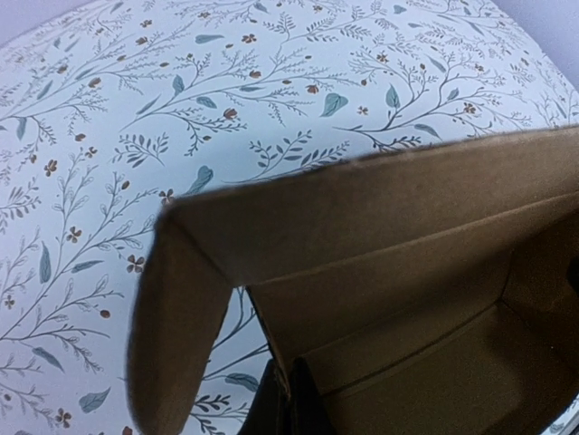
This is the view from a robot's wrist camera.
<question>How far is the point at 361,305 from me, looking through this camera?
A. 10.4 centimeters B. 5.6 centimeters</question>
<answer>A. 10.4 centimeters</answer>
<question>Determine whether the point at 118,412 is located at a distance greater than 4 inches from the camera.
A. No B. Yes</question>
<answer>B. Yes</answer>
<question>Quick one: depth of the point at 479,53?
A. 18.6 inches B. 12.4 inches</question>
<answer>B. 12.4 inches</answer>
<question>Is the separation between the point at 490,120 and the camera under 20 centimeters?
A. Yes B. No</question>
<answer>B. No</answer>
